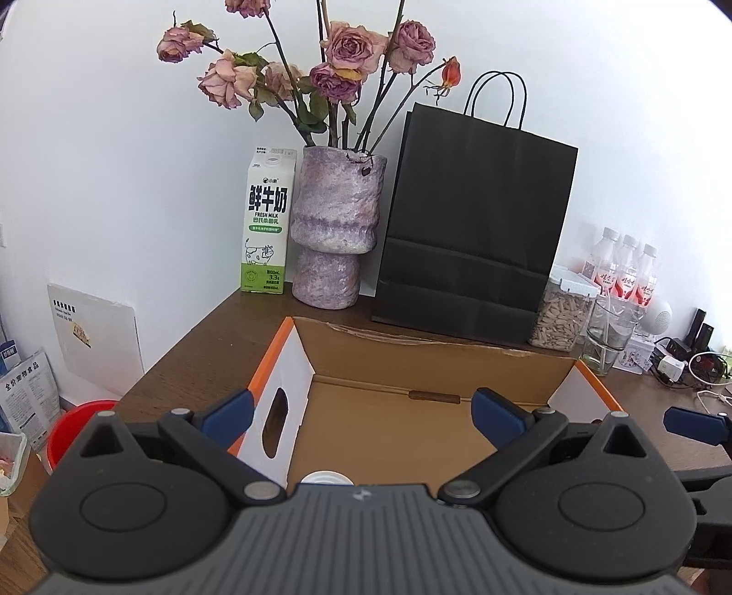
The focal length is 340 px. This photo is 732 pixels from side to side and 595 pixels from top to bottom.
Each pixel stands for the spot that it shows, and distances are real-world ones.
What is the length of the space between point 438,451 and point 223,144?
614 mm

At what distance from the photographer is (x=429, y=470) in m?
0.271

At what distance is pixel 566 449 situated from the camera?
0.082 metres

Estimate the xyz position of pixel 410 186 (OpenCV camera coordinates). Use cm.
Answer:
(6.7, -16.8, 45.9)

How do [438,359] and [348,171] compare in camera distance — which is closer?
[438,359]

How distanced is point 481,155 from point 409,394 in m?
0.342

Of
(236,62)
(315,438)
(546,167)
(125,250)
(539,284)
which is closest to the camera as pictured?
(315,438)

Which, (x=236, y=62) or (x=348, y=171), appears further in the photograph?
(x=348, y=171)

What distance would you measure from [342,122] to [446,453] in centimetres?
41.4

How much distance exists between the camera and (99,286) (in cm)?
71.2

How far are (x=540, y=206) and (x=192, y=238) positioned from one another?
64.3 centimetres

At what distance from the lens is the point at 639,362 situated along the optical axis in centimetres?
47.5

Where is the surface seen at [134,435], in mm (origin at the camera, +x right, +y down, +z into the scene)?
(-67, 38, 78)

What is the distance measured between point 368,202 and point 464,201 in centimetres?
13.9

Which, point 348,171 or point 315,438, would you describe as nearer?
point 315,438

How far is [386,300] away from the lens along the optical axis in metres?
0.517

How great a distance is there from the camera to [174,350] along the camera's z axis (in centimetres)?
36.6

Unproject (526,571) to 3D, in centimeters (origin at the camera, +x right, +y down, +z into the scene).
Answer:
(2.5, 4.0, 3.6)

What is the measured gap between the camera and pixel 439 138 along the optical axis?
435 mm

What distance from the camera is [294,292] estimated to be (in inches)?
21.77

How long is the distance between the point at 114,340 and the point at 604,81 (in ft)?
4.314

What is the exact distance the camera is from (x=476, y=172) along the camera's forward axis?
44.5cm

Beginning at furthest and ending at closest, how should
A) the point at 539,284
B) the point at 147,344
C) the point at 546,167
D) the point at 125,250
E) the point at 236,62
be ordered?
the point at 147,344 > the point at 125,250 > the point at 539,284 > the point at 546,167 > the point at 236,62
